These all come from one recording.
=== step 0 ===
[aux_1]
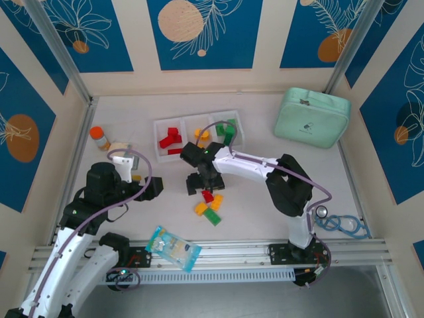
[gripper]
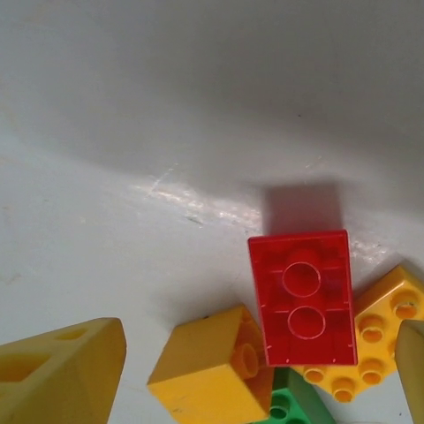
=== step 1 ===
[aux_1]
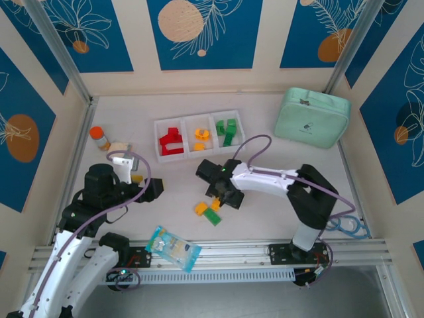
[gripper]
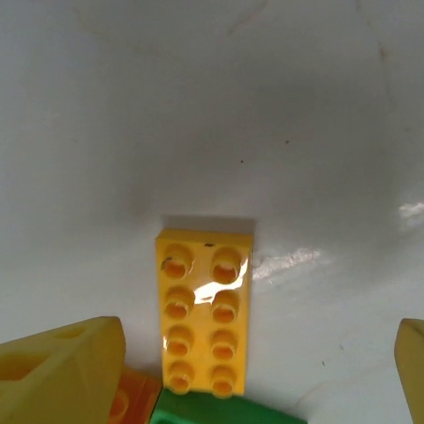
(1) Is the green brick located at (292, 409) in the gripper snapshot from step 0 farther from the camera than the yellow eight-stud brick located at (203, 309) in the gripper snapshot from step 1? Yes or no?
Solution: yes
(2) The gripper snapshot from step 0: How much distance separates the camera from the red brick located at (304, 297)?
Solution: 11.6 cm
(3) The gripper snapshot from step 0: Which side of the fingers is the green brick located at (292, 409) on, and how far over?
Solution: right 1.4 cm
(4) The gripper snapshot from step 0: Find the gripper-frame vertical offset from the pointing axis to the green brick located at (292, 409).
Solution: down 6.5 cm
